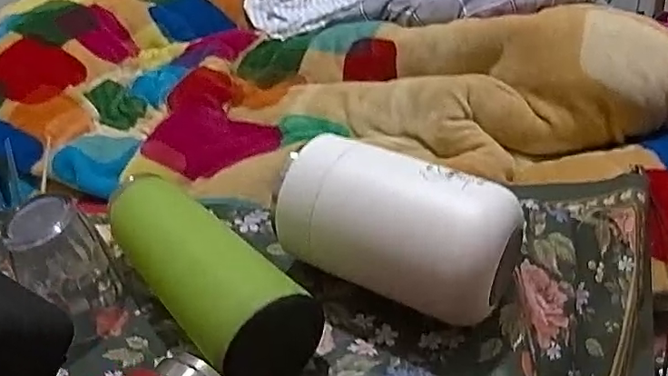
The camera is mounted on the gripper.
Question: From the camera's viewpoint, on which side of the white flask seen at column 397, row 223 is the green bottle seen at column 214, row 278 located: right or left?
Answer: left

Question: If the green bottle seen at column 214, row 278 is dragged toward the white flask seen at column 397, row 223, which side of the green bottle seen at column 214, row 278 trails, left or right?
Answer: left

